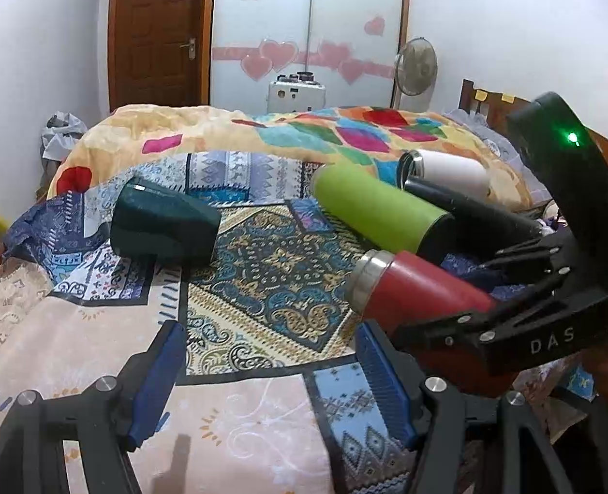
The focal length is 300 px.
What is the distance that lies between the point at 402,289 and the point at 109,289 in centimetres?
22.2

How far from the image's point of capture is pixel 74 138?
4.004ft

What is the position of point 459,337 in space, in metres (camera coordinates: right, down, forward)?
(0.074, 0.042, 0.123)

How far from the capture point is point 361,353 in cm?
11.2

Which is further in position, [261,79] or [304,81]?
[261,79]

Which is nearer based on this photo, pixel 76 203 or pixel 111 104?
pixel 76 203

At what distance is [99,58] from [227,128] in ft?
7.839

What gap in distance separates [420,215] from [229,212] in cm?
21.4

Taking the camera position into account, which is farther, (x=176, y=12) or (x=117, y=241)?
(x=176, y=12)

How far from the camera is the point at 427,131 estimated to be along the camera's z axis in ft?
3.367

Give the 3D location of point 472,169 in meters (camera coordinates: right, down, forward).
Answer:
(0.253, -0.112, 0.380)

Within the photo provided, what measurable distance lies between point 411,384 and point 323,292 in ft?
0.531

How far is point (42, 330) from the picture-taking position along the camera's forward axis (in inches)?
5.83

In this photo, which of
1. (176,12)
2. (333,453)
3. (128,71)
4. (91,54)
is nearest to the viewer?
(333,453)

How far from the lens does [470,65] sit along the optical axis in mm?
1384

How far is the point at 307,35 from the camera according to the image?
5.727 ft

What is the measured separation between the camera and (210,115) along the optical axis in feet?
2.779

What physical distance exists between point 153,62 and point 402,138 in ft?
7.431

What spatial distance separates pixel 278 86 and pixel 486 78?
1281mm

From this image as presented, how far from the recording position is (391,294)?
6.69 inches

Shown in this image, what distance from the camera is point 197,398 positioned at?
0.479 ft

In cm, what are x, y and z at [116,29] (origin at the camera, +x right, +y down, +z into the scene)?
(-154.4, -190.7, 165.6)

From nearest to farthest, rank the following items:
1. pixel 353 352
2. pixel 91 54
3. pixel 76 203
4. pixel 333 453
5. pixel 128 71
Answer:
pixel 333 453, pixel 353 352, pixel 76 203, pixel 91 54, pixel 128 71
